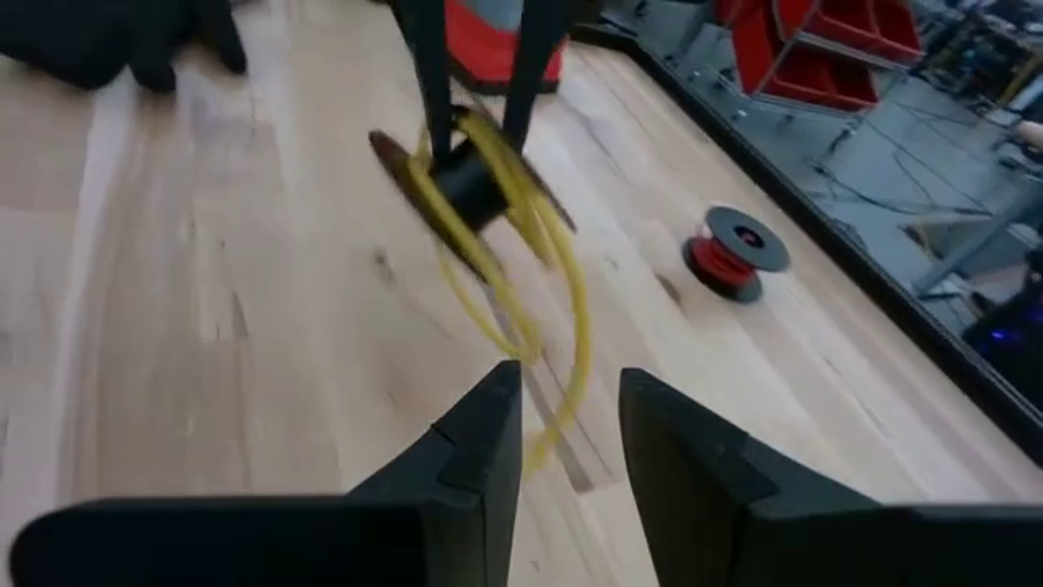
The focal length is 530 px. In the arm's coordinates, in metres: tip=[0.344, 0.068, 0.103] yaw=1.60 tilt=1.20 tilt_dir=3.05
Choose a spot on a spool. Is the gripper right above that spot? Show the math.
Spool: pixel (470, 180)
Spot straight below the gripper: (459, 580)
Offset right in the picture ~ -0.027 m, ignoring height (the point only appears right of the landing spot because of the viewpoint)
Offset up in the picture ~ 0.073 m
Picture right, in the arm's axes = (cos(yaw), sin(yaw)) = (cos(1.60), sin(1.60)) = (-0.029, 1.000)
Picture up, in the arm's axes = (-sin(yaw), cos(yaw)) = (-1.000, -0.029)
Move = offset right * picture right + offset up * picture up = -0.027 * (-0.029, 1.000) + 0.073 * (-1.000, -0.029) = (-0.072, -0.029) m
New position = tip + move = (0.344, 0.068) + (-0.072, -0.029) = (0.272, 0.039) m
Length of the move = sqrt((-0.072)**2 + (-0.029)**2) = 0.078 m
Lined up (within 0.02 m)? 0.078 >= 0.02, so no
